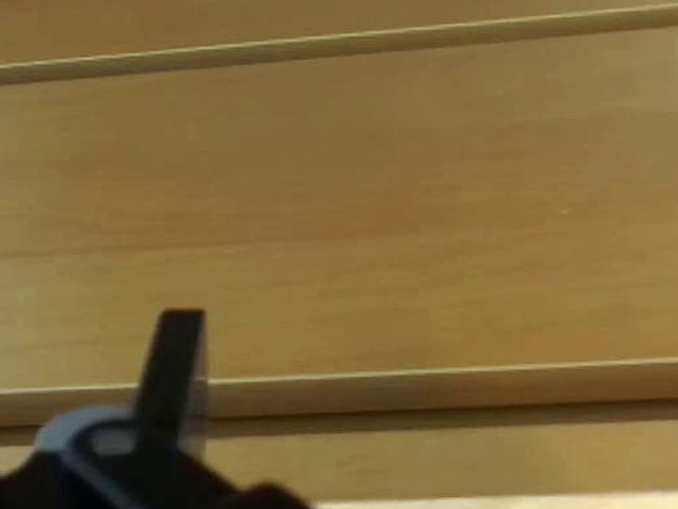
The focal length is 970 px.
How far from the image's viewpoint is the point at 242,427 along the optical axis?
26.9cm

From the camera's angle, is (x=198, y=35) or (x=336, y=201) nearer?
(x=336, y=201)

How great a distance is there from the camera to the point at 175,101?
415mm

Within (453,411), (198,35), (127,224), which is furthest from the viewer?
(198,35)

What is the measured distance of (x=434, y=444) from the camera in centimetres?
25.0

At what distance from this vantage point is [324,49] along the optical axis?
1.484 ft

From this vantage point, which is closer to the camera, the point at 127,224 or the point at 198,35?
the point at 127,224

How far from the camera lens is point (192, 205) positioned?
34.7 cm

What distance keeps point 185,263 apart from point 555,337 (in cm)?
12.1

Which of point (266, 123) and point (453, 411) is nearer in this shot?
point (453, 411)

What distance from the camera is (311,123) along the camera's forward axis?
15.25 inches

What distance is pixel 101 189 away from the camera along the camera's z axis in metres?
0.361

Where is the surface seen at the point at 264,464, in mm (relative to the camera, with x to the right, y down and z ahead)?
(-20, 55, 253)

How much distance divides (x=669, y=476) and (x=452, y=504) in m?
0.052

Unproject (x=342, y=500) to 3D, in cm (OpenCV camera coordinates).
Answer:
(0.1, 6.1, 24.1)

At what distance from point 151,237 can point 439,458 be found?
138 millimetres

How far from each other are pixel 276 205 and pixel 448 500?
5.43 inches

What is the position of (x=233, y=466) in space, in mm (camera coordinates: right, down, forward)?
(-28, 55, 253)

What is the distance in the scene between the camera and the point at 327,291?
30.1 cm

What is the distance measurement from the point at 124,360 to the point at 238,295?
4.2 cm

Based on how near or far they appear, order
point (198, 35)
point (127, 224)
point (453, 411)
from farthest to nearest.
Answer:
point (198, 35) → point (127, 224) → point (453, 411)

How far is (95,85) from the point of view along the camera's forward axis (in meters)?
0.435

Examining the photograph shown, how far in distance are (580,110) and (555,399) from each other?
5.84 inches
